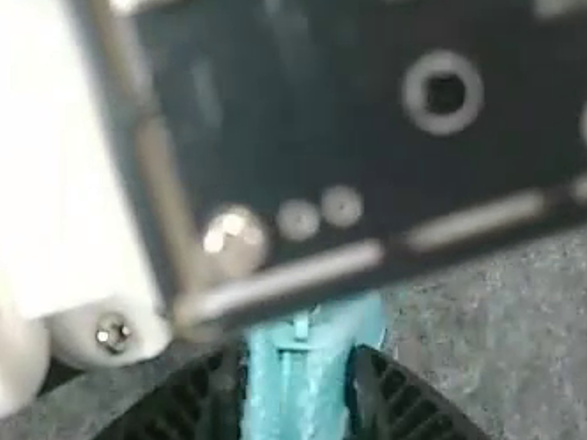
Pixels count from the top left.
**What's the distance from my viewpoint to the surface at column 419, row 326 in cm?**
roughly 21.4 cm

**What's the range from the camera to the surface at column 15, row 235 in cm?**
roughly 8.3 cm

**Estimate the distance between the camera and the surface at column 119, row 6. Use cm.**
roughly 4.7 cm

**how far apart the surface at column 2, row 379 and the surface at column 198, row 366
Use cm.**
roughly 3.8 cm

**For this image, determine the depth of the surface at column 57, row 214. Use cm.**
roughly 8.2 cm

**How far apart are the surface at column 419, row 326 and the surface at column 257, row 361 in real space, point to point in cm?**
roughly 9.7 cm

